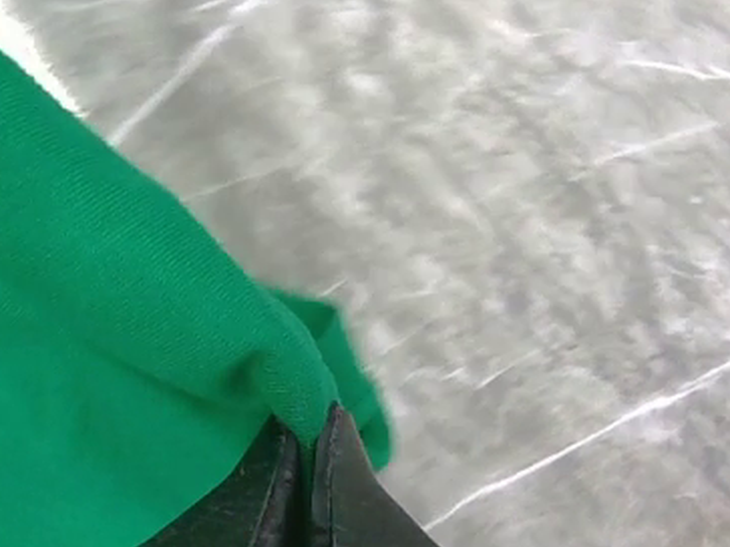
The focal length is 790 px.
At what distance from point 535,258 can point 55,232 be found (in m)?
0.14

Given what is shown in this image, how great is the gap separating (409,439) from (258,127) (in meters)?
0.10

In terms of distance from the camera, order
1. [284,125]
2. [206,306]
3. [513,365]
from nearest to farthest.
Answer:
[206,306], [284,125], [513,365]

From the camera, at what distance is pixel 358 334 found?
217 mm

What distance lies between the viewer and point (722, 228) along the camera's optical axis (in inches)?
9.82

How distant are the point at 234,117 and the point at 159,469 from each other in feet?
0.30

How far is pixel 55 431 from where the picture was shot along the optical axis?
0.610 feet

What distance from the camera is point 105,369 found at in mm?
182

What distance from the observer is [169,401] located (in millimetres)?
185

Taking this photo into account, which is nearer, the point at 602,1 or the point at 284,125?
the point at 284,125

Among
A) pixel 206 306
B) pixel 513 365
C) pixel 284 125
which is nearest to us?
pixel 206 306

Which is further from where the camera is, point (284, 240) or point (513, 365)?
point (513, 365)

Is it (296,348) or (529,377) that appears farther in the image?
(529,377)

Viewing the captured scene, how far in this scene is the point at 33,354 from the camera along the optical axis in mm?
179

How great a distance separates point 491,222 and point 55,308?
0.12 m

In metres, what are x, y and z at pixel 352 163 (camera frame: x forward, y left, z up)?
(0.214, 0.003, 0.029)

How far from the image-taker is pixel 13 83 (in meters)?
0.15

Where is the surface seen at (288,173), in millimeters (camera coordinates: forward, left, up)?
(209, 20, 26)

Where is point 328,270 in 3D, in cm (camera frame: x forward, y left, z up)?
(21.3, 1.0, 0.1)

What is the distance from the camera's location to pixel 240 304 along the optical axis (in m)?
0.15

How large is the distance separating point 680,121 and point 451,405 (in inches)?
4.32

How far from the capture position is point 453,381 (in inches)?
8.88

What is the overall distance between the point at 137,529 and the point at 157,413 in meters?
0.03
